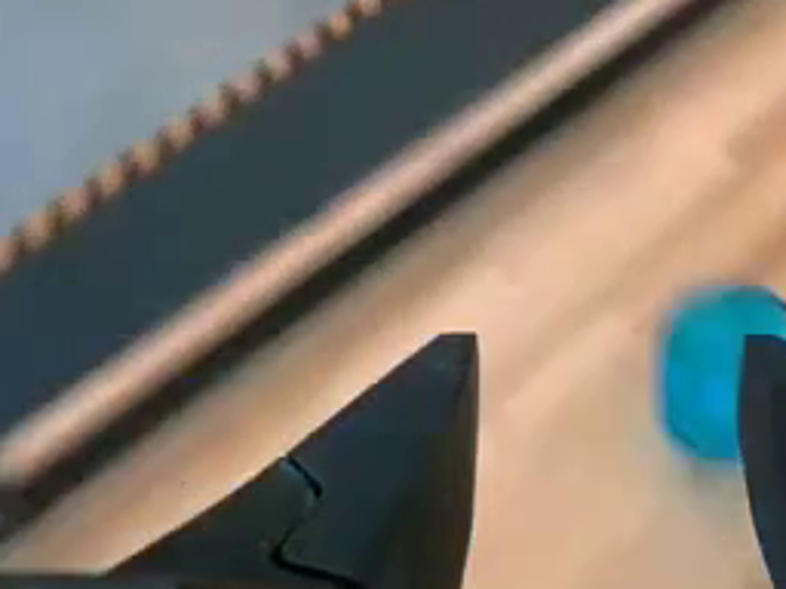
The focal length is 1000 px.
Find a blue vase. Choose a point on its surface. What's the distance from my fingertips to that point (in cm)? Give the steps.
Where the fingertips would meet: pixel (623, 381), depth ≈ 11.0 cm
Blue vase: pixel (732, 311), depth ≈ 43.3 cm
Ahead = object depth - fingertip depth = 43.3 - 11.0 = 32.3 cm
Right of the fingertips ≈ 7.7 cm
Down from the fingertips ≈ 2.6 cm
Straight-line distance = sqrt(ahead^2 + right^2 + down^2) = sqrt(32.3^2 + 7.7^2 + 2.6^2) = 33.3 cm
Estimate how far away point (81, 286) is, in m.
1.447
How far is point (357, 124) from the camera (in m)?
1.591
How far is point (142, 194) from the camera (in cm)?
152.6
